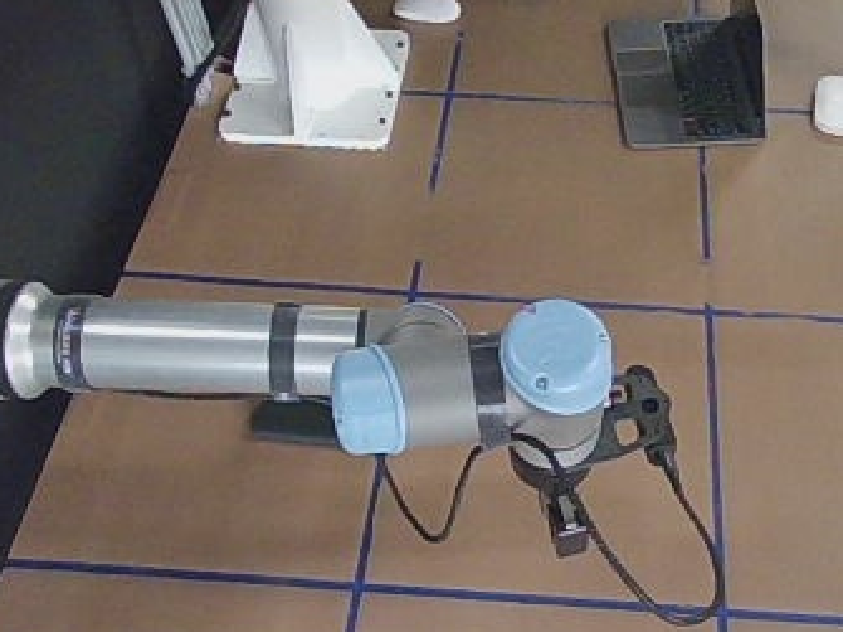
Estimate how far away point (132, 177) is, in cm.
148.7
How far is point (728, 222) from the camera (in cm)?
133.0
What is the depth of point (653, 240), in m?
1.312
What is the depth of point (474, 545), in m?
1.052
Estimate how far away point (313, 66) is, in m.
1.375
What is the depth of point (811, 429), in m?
1.143
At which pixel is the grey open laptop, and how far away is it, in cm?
(703, 79), 149.9 cm
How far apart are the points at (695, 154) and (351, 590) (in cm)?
80.6
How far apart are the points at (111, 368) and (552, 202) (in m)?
0.749
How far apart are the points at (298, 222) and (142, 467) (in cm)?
40.8
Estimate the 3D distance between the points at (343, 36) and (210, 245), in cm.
36.6
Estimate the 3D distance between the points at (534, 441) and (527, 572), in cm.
38.2
